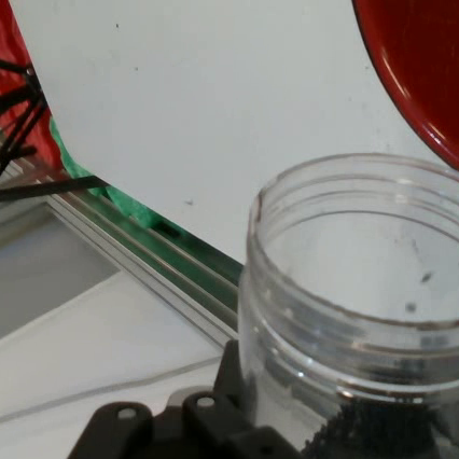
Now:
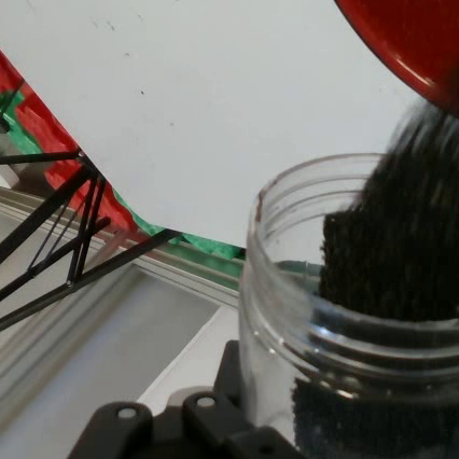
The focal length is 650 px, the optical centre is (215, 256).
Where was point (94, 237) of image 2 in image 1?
[13, 162]
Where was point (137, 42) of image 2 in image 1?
out of view
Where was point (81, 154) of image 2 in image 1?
[29, 72]
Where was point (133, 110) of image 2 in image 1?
[102, 43]
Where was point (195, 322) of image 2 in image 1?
[90, 278]
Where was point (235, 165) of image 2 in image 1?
[188, 134]
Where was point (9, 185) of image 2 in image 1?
out of view
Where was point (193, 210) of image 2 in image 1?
[128, 166]
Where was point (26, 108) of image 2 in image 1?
out of view
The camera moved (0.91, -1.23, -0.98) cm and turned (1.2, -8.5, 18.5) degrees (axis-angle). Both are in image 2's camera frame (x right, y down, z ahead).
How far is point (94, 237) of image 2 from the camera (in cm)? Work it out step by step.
Match in image 1: (13, 162)
Lens distortion: small
Without the rotation = (13, 162) rotated by (-1.2, 8.5, -18.5) degrees = (97, 230)
Disparity in y = 230 - 237 = -7 px, too small to triangulate
Estimated depth ~ 119.7 cm
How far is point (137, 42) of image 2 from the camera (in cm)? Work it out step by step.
Match in image 1: out of view, so can't triangulate
Estimated depth ~ 48.5 cm
